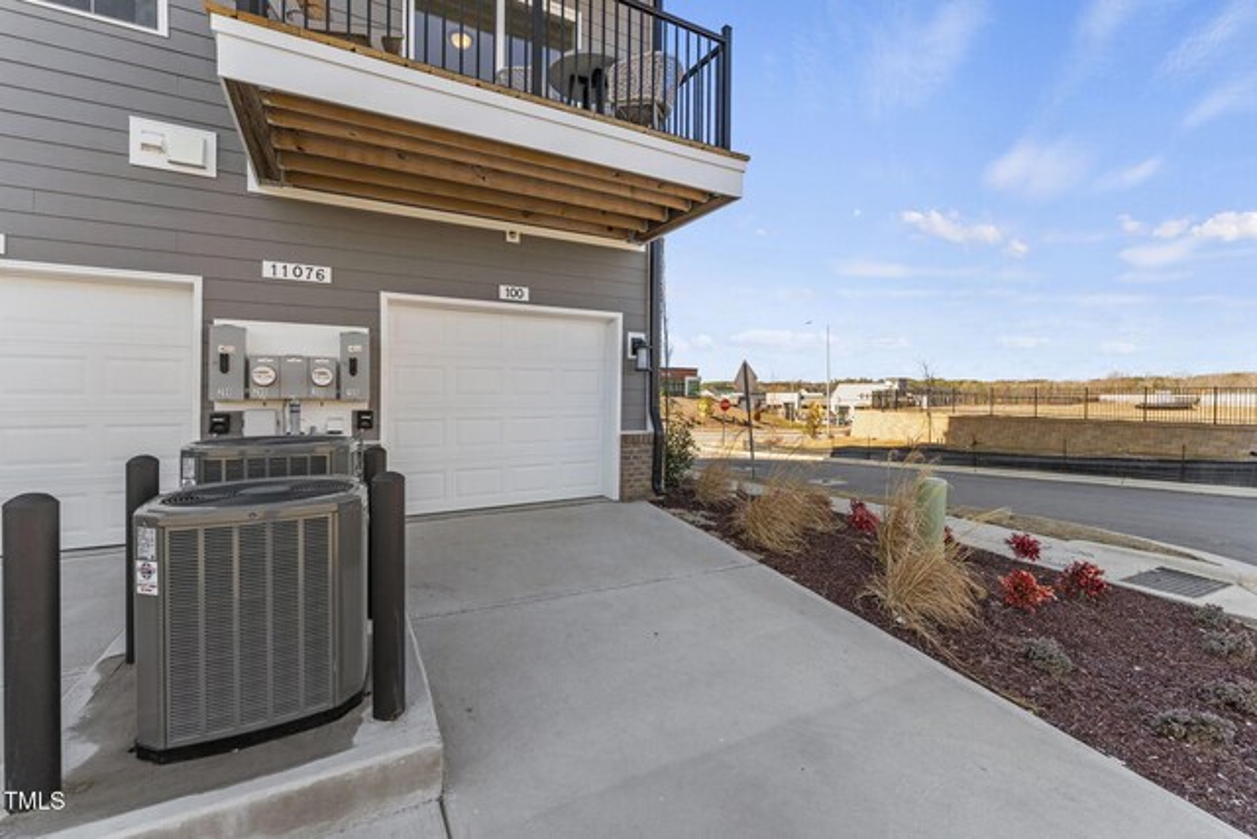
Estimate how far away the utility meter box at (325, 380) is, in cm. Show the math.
Endpoints: (323, 356), (323, 399)
True size ≈ 37.0 cm
Size in pixels = 399 - 356 = 43 px
Focal length ≈ 550 px
Depth = focal length * true size / size in pixels = 550 * 37.0 / 43 = 473.3 cm
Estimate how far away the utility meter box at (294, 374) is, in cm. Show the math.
Endpoints: (295, 355), (295, 399)
True size ≈ 37.1 cm
Size in pixels = 399 - 355 = 44 px
Depth = focal length * true size / size in pixels = 550 * 37.1 / 44 = 463.8 cm
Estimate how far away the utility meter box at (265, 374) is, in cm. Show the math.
Endpoints: (263, 355), (263, 399)
True size ≈ 36.5 cm
Size in pixels = 399 - 355 = 44 px
Depth = focal length * true size / size in pixels = 550 * 36.5 / 44 = 456.2 cm
